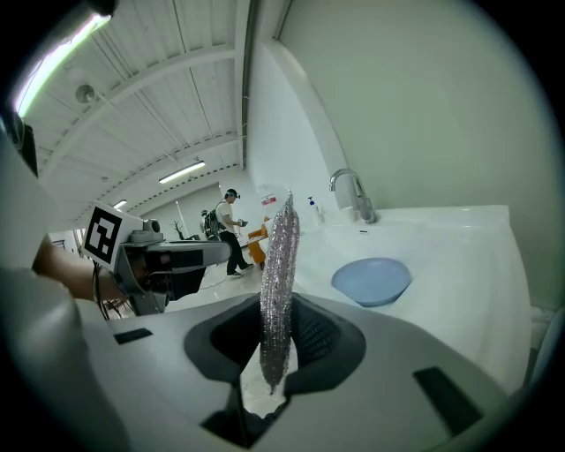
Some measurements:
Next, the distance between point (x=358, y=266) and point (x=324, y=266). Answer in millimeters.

174

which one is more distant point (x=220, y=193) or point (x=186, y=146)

point (x=220, y=193)

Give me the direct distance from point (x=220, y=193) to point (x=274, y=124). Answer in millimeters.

3128

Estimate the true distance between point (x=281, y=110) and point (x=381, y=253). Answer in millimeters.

1272

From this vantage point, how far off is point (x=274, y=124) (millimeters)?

1175

